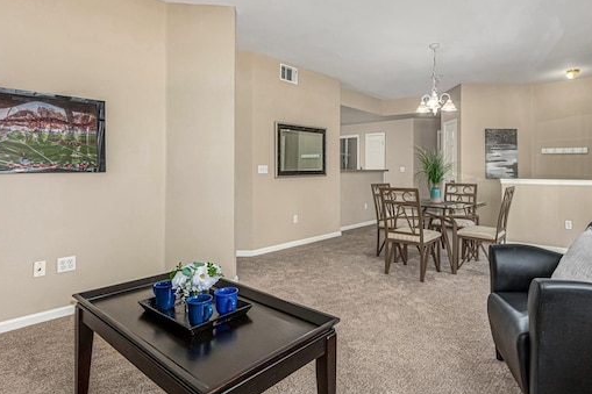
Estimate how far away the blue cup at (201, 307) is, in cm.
148.1
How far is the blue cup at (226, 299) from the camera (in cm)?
158.5
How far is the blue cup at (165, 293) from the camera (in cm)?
161.8
